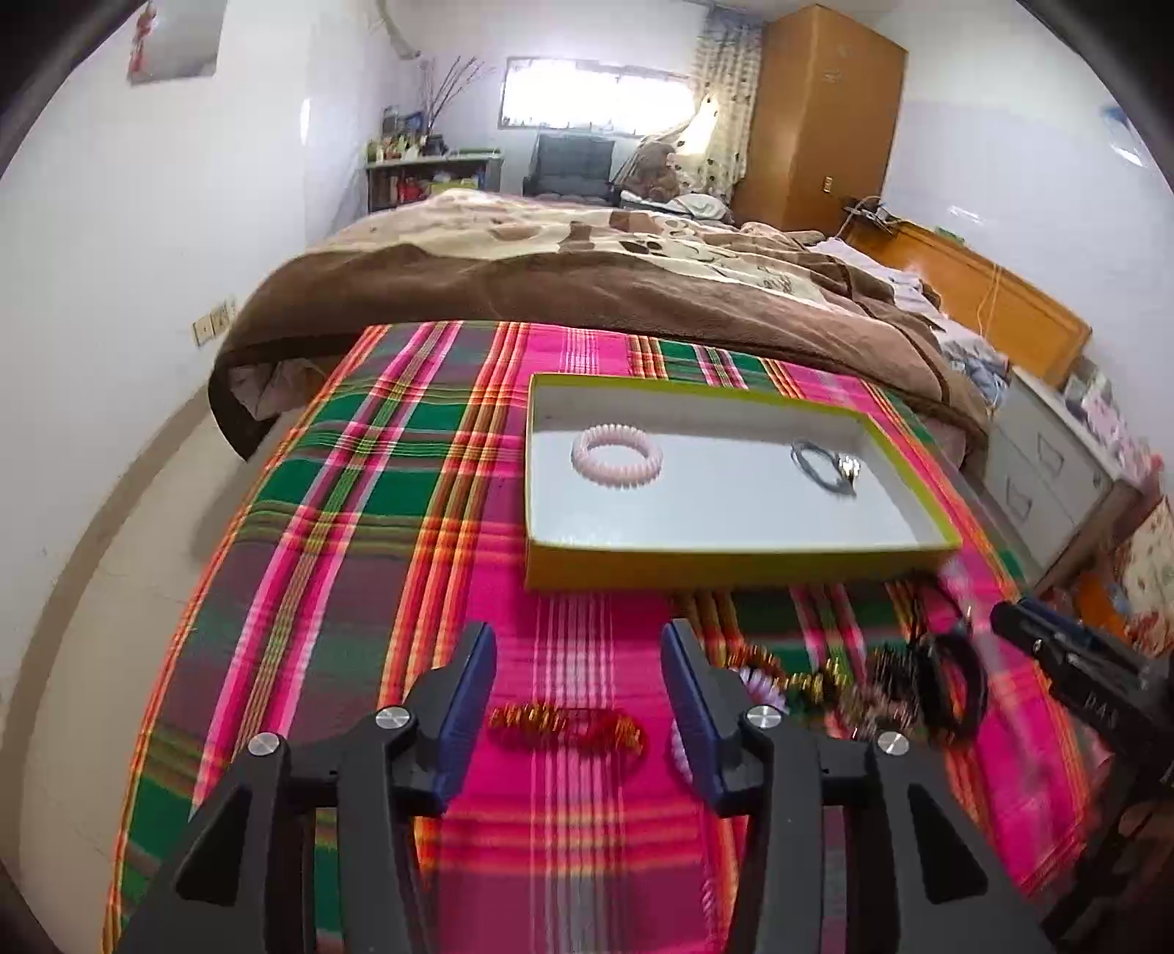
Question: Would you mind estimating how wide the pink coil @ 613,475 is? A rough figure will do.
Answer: 6 cm

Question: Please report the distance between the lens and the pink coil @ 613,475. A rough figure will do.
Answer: 26 cm

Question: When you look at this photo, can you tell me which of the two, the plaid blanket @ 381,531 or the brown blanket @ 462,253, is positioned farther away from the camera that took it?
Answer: the brown blanket

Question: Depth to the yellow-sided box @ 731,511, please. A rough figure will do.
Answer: 26 cm

